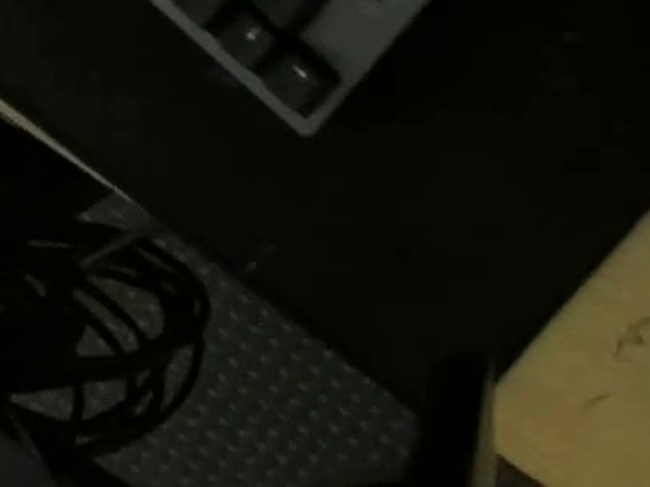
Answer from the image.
The camera sees the spot at [210, 230] at a depth of 17.5 inches.
Along the camera's viewing axis, the spot at [264, 194] is 17.0 inches out.
Measured in 3D, the distance from the spot at [352, 326] to the spot at [395, 320] is 0.6 inches.
The spot at [294, 205] has a depth from the camera of 17.0 inches.
In this image, the depth of the spot at [492, 110] is roughly 15.6 inches.
The z-distance from the camera to the spot at [293, 80] is 15.2 inches.
